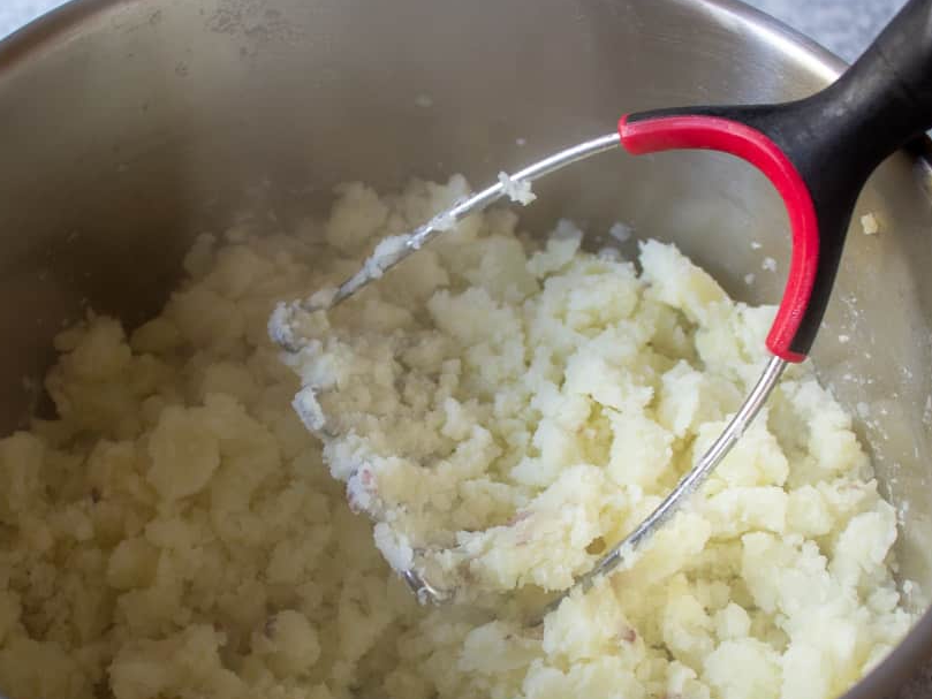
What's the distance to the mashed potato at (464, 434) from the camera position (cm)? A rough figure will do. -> 43 cm
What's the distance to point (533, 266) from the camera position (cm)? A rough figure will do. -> 46 cm
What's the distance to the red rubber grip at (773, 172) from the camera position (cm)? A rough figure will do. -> 38 cm
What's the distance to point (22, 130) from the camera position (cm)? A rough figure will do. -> 41 cm
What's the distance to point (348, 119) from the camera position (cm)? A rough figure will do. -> 45 cm
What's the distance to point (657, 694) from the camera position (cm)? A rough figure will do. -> 39 cm
